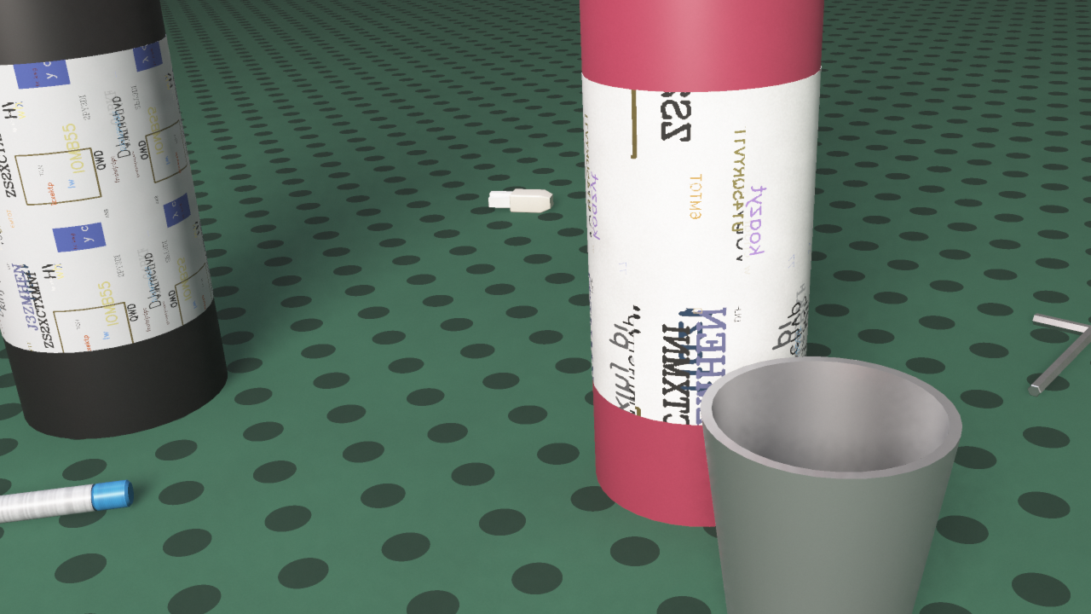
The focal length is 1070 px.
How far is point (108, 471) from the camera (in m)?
0.421
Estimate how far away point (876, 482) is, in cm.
24.8
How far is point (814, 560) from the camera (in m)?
0.261
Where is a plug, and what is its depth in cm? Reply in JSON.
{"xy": [522, 200], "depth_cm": 69.9}
